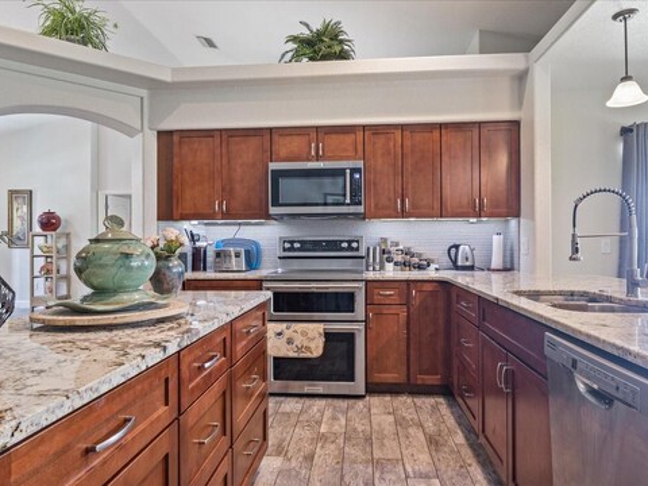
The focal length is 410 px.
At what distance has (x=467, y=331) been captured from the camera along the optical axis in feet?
8.11

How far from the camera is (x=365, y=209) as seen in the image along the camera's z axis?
11.2ft

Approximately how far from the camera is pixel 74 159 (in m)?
6.83

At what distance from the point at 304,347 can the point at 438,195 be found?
1.63 m

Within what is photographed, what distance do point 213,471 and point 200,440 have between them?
0.19 meters

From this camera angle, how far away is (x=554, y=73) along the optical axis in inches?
127

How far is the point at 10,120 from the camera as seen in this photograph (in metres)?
6.61

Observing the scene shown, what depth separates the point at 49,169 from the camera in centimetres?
689

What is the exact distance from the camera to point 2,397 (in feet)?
2.11

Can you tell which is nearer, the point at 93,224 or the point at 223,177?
the point at 223,177

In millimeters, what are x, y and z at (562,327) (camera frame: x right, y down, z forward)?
(691, 244, 1177)

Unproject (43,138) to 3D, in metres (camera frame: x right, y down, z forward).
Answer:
(-4.66, -1.74, 6.92)

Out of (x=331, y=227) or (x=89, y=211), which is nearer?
(x=331, y=227)

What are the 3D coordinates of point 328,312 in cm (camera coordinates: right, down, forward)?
(4, 52, 306)

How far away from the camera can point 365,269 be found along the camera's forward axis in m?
3.55

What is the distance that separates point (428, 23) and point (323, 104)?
3.57 feet

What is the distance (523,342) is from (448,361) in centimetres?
157

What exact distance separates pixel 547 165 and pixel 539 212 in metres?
0.36

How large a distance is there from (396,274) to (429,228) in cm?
74

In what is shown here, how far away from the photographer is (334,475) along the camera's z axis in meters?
2.04

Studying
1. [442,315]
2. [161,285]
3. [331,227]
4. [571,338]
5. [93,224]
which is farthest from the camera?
[93,224]

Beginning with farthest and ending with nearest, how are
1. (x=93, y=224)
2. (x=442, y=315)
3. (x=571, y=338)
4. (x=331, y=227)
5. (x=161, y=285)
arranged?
(x=93, y=224)
(x=331, y=227)
(x=442, y=315)
(x=161, y=285)
(x=571, y=338)

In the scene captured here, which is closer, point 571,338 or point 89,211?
point 571,338
